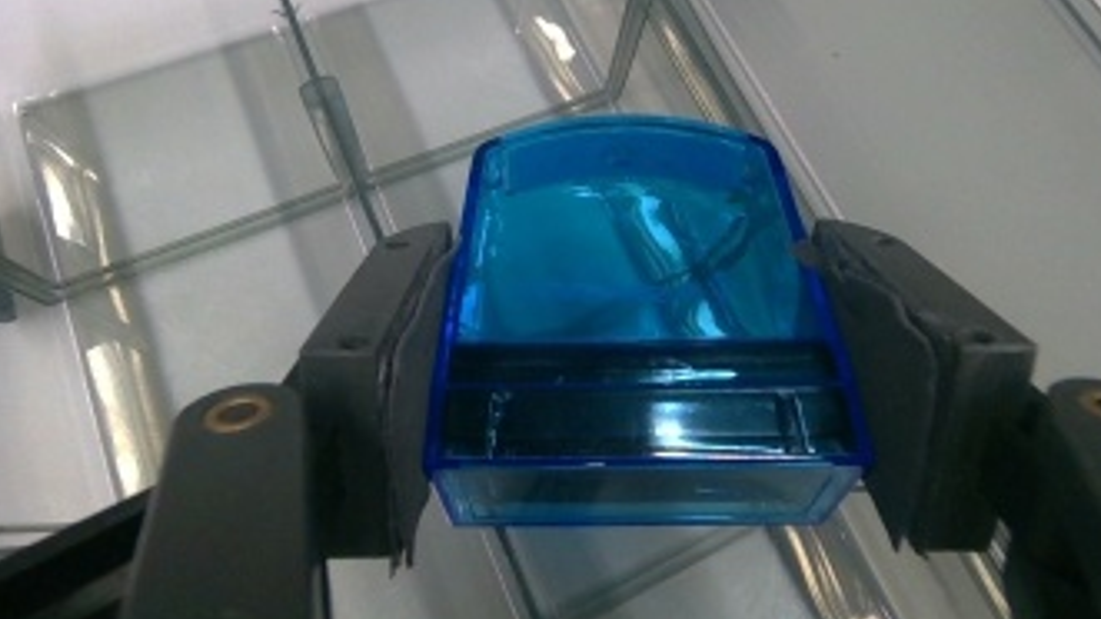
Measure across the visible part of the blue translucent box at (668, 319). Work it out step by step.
Physical size ≈ 4.6 cm
Edge pixels: (448, 323), (831, 317)
Size in the image = √((831 - 448)² + (323 - 317)²) = 383 px
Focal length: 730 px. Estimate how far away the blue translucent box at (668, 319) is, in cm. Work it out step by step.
Depth = focal length × physical size / size in the image = 730 × 4.6 / 383 = 8.8 cm
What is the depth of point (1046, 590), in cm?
6.2
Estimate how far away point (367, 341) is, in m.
0.071
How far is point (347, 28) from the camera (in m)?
0.172
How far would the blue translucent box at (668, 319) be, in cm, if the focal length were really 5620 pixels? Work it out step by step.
Depth = focal length × physical size / size in the image = 5620 × 4.6 / 383 = 67.5 cm
